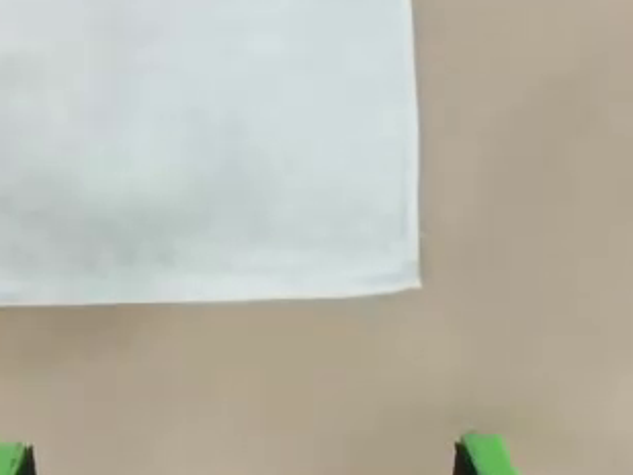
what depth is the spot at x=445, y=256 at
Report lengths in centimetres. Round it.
The spot at x=445, y=256 sits about 44 cm away.

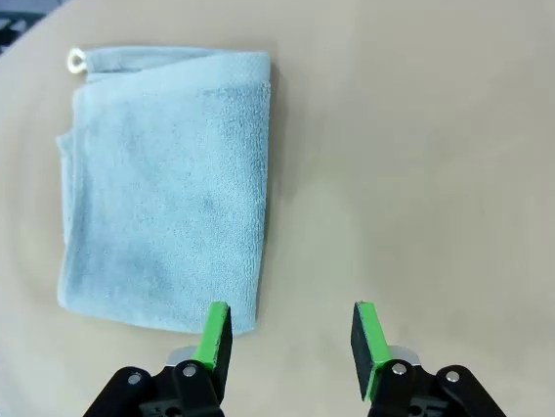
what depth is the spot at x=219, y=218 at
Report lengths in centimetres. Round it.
The spot at x=219, y=218 sits about 25 cm away.

